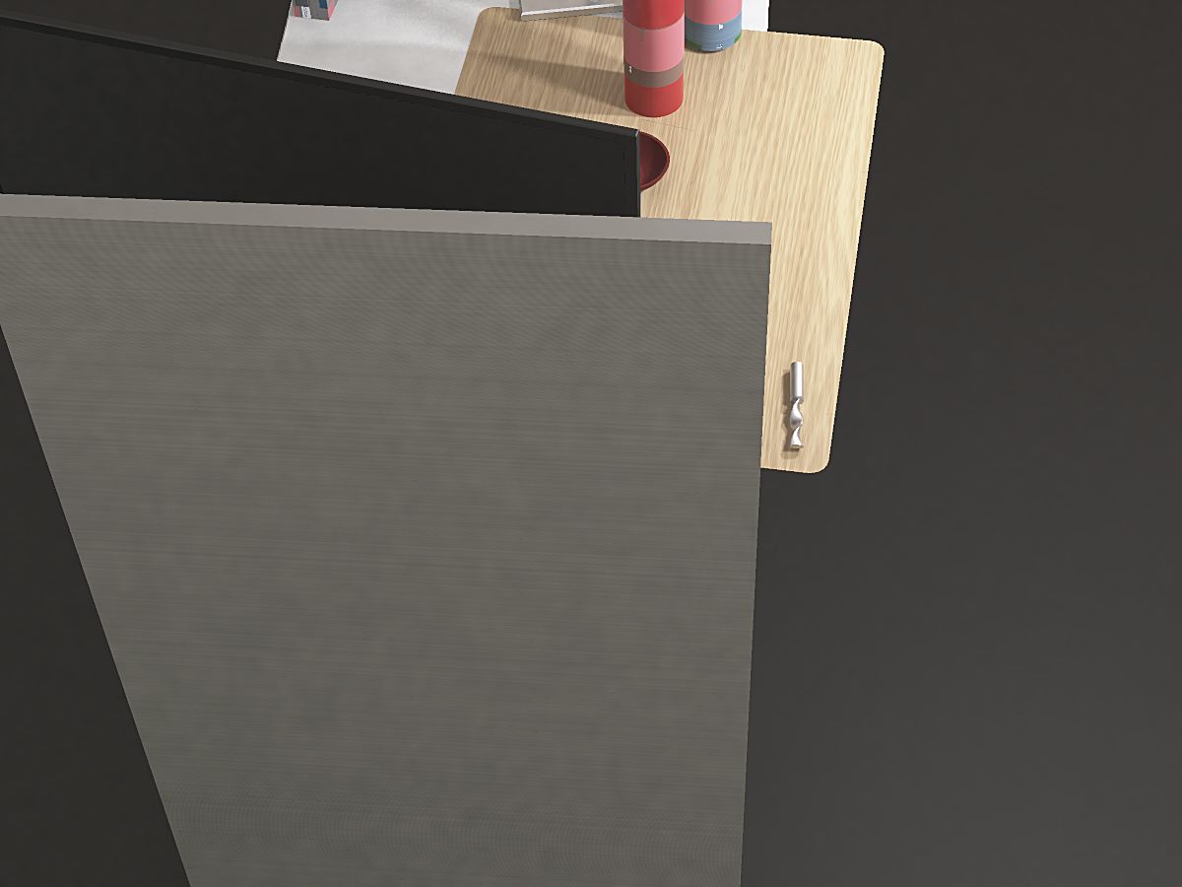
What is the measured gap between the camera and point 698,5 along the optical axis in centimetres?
229.1

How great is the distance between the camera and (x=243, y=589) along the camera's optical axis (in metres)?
1.79

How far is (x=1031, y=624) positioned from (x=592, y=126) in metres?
1.39

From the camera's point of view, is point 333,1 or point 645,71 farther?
point 333,1

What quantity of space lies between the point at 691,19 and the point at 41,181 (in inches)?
30.66

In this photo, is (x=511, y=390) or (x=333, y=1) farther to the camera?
(x=333, y=1)

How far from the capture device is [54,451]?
166.9 cm

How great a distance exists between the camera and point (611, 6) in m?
2.38

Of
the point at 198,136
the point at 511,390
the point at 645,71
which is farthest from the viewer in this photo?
the point at 645,71

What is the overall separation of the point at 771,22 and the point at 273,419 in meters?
2.04

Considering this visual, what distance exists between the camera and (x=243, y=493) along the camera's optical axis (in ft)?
5.54

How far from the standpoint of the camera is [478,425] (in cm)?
160.6

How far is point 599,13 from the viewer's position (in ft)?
7.82

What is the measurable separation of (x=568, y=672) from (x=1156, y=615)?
3.846 feet

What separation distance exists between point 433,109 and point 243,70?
14.5 centimetres

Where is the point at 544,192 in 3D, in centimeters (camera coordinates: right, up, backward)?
(-3.4, 18.0, -163.1)

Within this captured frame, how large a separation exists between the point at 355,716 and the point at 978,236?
1565 mm

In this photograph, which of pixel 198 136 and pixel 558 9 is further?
pixel 558 9

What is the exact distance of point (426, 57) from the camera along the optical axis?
2.35 metres

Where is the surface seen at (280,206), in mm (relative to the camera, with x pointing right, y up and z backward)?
(-202, 154, -1477)

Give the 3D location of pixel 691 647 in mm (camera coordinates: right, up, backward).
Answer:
(80, -161, -1800)

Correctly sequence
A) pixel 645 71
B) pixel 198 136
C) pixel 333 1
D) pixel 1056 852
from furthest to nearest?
pixel 1056 852 → pixel 333 1 → pixel 645 71 → pixel 198 136

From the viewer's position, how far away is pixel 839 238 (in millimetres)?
2166
